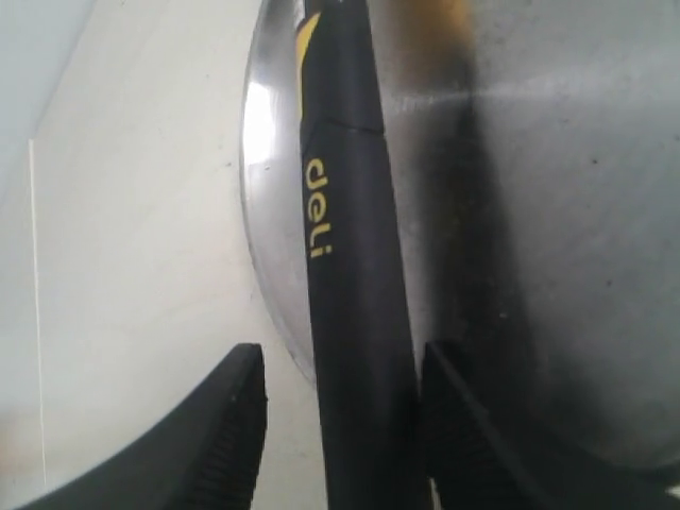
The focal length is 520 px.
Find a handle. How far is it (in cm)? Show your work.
Pixel: (352, 266)
Endpoints: (307, 263), (400, 252)
Span in the image = sqrt((400 - 307)**2 + (263 - 252)**2) = 94 px
True span ~ 2.2 cm
Distance from the camera = focal length * true span / span in the image = 520 * 2.2 / 94 = 12.2 cm
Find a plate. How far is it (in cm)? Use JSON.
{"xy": [530, 213], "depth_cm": 12.9}
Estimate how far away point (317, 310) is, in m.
0.123
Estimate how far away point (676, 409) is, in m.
0.101
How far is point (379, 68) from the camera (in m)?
0.171
